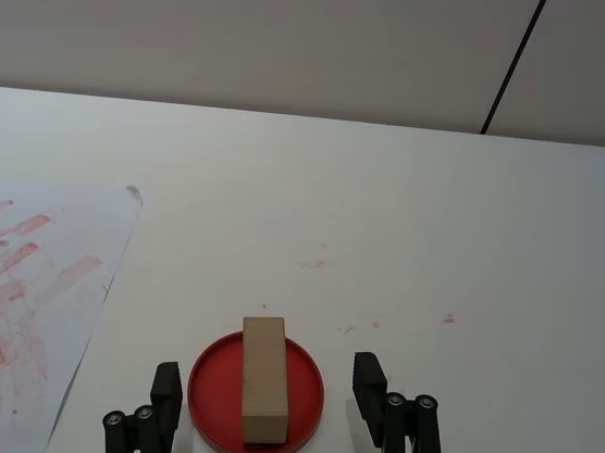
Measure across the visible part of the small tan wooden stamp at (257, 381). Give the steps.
Actual span ≈ 1.9 cm
Edge pixels: (242, 381), (286, 381)
Span in pixels = 286 - 242 = 44 px
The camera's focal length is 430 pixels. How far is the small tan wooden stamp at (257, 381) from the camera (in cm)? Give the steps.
Distance = focal length × actual span / span in pixels = 430 × 1.9 / 44 = 18.6 cm
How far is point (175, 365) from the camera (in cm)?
17.0
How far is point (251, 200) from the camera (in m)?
0.314
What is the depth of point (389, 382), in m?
0.217
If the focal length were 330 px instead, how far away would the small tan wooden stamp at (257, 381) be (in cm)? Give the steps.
Distance = focal length × actual span / span in pixels = 330 × 1.9 / 44 = 14.2 cm
